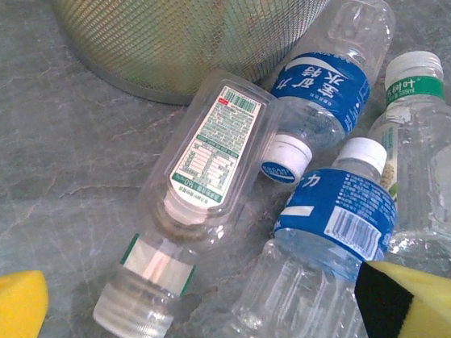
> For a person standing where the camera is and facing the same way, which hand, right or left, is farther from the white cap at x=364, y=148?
left
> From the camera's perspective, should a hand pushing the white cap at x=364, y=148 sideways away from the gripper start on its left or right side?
left
